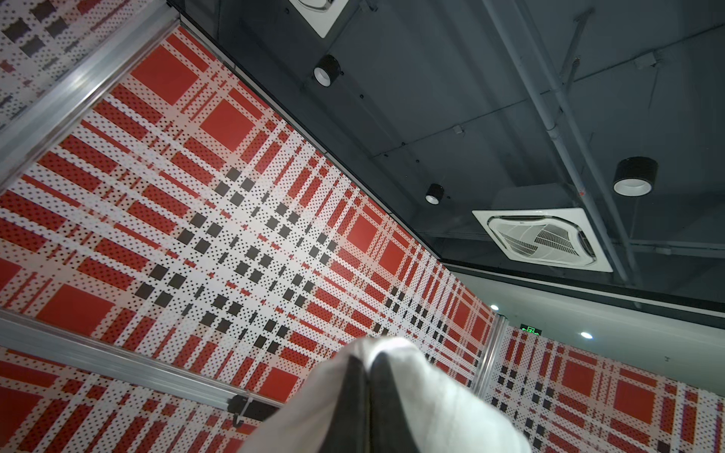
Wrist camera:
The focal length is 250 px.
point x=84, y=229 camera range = 15 inches
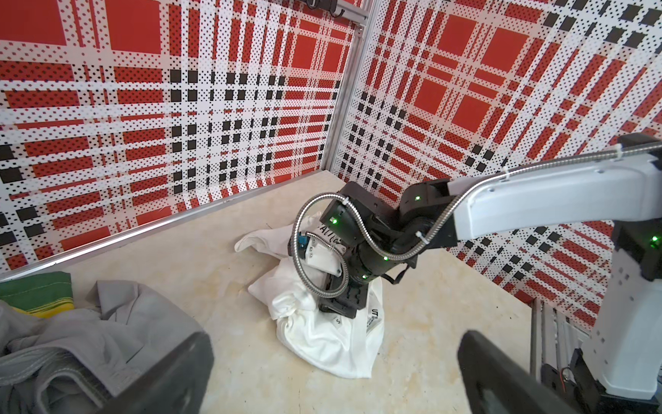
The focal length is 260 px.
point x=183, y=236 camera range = 21 inches
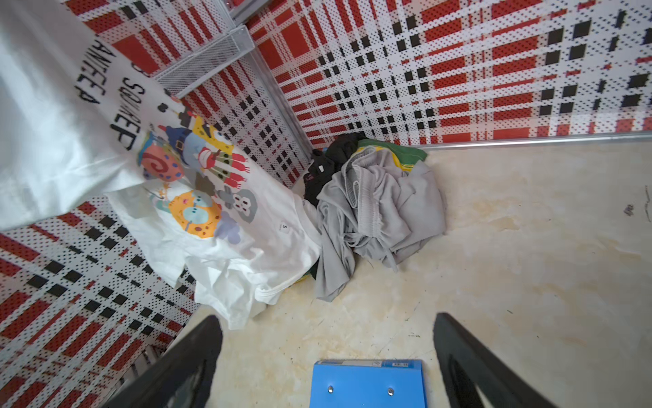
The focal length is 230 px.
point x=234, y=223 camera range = 13 inches
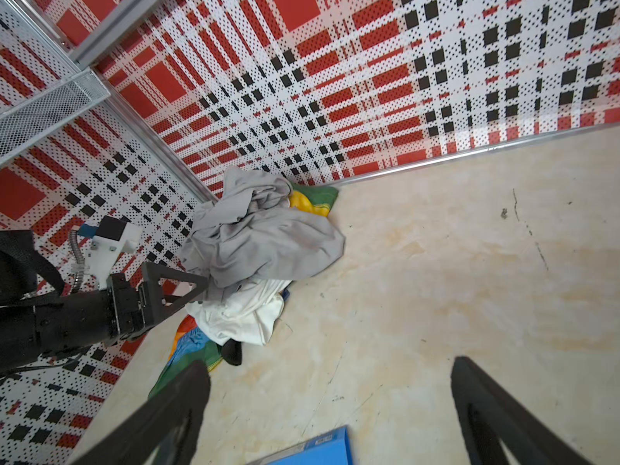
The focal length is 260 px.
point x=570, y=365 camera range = 9 inches
